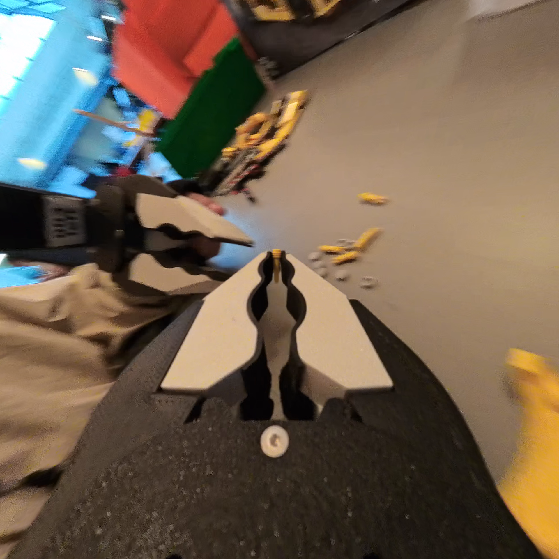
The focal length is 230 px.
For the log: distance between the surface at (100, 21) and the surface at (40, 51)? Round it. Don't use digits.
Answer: One hundred nineteen centimetres.
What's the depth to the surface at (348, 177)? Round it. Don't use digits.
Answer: Twenty-three centimetres.
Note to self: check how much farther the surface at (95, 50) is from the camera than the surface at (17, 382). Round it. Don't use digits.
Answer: Four hundred twenty-two centimetres.
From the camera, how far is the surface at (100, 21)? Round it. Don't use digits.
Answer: Four hundred forty-one centimetres.
